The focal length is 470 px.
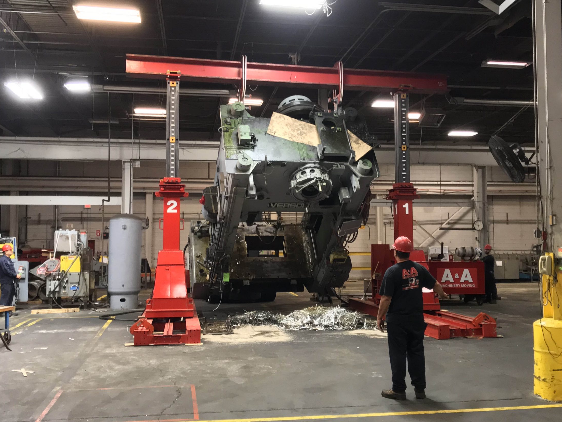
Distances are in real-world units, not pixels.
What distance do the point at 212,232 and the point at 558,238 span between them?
641cm

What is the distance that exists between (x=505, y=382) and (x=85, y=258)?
11.2 meters

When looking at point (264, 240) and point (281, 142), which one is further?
point (264, 240)

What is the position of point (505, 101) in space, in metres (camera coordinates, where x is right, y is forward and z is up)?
(6.30, 12.97, 3.08)

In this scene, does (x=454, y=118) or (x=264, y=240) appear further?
(x=454, y=118)

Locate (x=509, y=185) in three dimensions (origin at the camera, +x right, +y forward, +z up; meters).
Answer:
(10.95, 22.09, 1.20)

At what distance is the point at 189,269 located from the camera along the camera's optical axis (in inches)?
426

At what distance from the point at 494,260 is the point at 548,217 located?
30.4 ft

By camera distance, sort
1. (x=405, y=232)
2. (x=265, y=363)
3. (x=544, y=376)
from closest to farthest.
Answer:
1. (x=544, y=376)
2. (x=265, y=363)
3. (x=405, y=232)

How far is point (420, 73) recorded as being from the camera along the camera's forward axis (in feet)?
31.3

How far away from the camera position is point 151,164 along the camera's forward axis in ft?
65.7

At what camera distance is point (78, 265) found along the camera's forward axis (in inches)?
489

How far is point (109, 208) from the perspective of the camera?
20309mm

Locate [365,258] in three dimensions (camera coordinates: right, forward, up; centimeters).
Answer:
(391, 2150, -222)

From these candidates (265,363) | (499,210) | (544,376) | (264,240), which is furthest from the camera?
(499,210)

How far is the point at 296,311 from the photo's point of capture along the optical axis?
9.45m

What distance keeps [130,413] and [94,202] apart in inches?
440

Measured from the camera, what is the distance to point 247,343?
7158 millimetres

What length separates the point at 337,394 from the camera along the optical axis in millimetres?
4606

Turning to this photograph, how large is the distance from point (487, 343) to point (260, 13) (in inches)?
299

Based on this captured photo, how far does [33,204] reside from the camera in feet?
47.5

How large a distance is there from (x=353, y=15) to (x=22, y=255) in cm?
1276

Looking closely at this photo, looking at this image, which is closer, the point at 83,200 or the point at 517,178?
the point at 517,178
